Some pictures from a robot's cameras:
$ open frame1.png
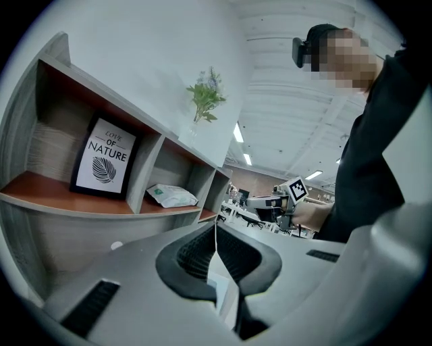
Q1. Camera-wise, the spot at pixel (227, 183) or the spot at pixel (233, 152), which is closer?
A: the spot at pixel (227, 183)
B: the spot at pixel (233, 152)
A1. A

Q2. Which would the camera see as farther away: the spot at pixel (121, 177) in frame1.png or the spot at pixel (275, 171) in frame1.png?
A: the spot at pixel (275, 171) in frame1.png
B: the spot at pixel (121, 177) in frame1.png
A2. A

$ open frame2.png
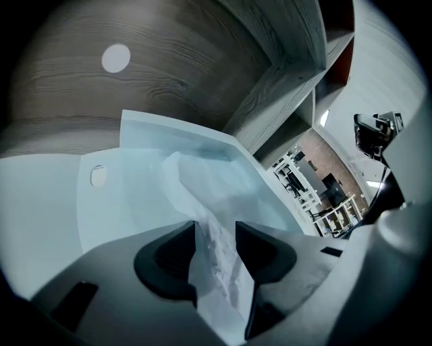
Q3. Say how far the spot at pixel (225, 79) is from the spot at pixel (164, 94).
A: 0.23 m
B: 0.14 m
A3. B

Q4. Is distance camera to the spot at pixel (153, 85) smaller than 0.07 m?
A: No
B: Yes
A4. A

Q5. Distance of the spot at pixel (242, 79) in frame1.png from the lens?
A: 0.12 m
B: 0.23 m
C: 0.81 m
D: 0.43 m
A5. C

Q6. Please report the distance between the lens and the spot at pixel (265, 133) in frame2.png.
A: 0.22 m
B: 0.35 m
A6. A

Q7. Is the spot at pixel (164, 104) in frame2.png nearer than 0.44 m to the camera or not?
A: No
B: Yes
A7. B

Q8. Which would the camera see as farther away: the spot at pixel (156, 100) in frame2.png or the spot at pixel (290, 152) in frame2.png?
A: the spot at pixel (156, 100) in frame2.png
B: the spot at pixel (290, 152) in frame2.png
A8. B

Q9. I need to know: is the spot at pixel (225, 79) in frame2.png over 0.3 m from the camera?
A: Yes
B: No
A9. B

